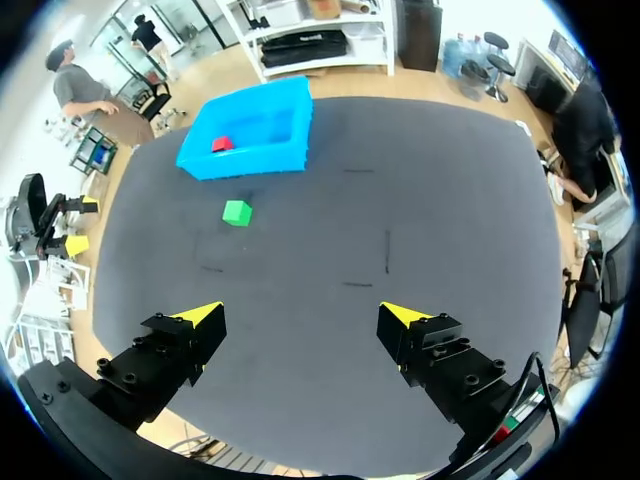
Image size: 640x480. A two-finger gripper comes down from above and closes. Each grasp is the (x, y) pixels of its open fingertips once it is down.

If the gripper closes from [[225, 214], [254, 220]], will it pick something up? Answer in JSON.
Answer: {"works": true}

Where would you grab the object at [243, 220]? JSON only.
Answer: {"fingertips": [[223, 211], [261, 210]]}

